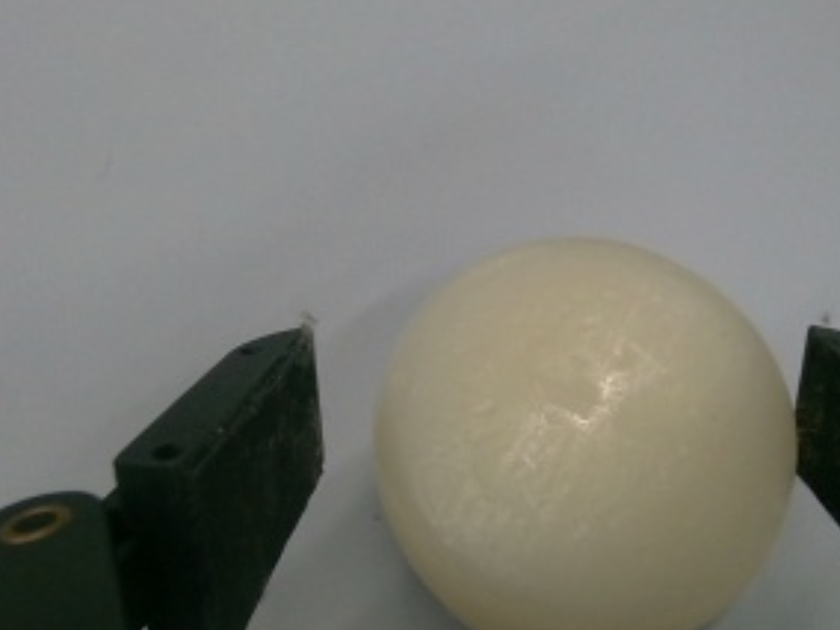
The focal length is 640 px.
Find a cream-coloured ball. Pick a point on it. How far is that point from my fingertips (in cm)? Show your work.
Where the fingertips would meet: at (546, 371), depth ≈ 11.4 cm
Cream-coloured ball: at (584, 427), depth ≈ 9.5 cm
Ahead = object depth - fingertip depth = 9.5 - 11.4 = -1.9 cm
Right of the fingertips ≈ 0.4 cm
Down from the fingertips ≈ 0.7 cm
Straight-line distance = sqrt(ahead^2 + right^2 + down^2) = sqrt((-1.9)^2 + 0.4^2 + 0.7^2) = 2.1 cm
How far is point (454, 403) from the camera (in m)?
0.10
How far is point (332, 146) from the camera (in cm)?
16.4
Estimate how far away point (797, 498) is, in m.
0.12
